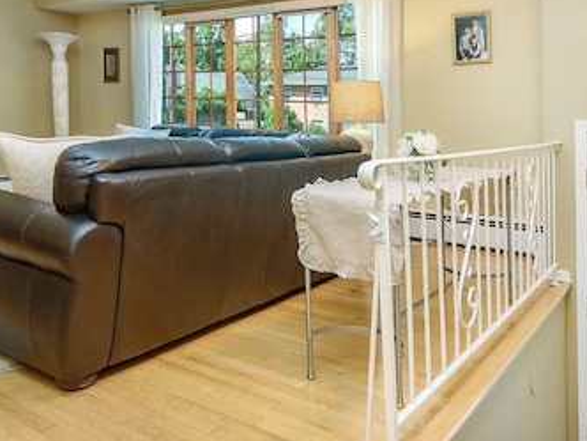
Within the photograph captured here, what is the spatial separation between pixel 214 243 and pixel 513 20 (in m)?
2.96

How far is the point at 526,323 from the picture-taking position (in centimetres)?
293

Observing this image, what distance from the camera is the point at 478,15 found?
4.34m

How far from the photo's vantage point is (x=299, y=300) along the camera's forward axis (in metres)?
3.17

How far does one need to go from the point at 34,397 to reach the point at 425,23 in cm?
381

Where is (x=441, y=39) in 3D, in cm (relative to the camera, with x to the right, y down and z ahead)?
(111, -137, 453)

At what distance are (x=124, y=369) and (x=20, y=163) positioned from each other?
0.85m

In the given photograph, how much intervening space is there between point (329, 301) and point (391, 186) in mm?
1360

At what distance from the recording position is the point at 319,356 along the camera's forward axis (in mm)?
2459

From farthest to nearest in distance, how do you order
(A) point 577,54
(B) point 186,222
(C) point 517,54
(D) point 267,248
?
1. (C) point 517,54
2. (A) point 577,54
3. (D) point 267,248
4. (B) point 186,222

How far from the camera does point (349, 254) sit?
2144 millimetres

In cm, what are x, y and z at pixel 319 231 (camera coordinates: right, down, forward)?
(9, 3, 220)

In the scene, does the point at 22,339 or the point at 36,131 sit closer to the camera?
the point at 22,339

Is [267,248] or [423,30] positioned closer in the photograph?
[267,248]

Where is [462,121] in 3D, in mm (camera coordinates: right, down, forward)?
(1253, -747, 4521)

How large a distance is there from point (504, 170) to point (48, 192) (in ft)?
6.14

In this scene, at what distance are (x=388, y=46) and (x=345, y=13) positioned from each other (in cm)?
71

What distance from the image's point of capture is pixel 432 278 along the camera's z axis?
3.69 m

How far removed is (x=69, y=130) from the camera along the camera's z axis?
7198 millimetres

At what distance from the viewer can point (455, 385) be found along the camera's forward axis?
7.31 ft

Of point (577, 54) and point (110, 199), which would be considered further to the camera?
point (577, 54)

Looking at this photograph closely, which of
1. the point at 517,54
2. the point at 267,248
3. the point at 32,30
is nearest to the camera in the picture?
the point at 267,248

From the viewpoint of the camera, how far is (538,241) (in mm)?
3365
